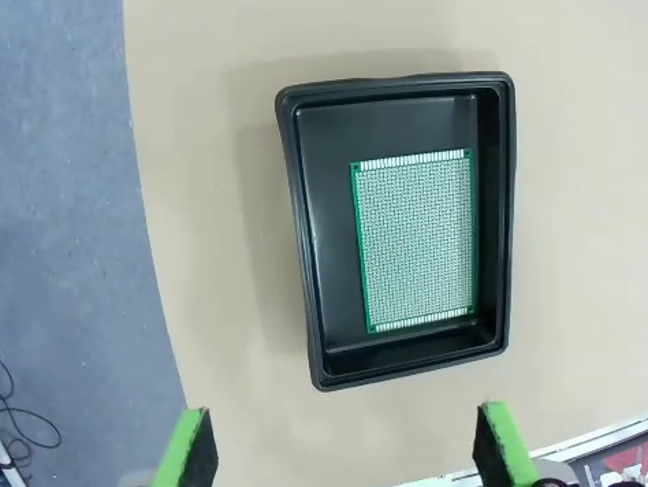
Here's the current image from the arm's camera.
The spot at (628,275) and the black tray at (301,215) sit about 11 in from each other.
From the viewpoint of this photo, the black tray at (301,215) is 11 in away.
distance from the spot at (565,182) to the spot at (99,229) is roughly 43 in
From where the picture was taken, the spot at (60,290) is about 46 in away.
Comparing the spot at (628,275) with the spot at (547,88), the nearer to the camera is the spot at (547,88).
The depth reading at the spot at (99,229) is 45 in.
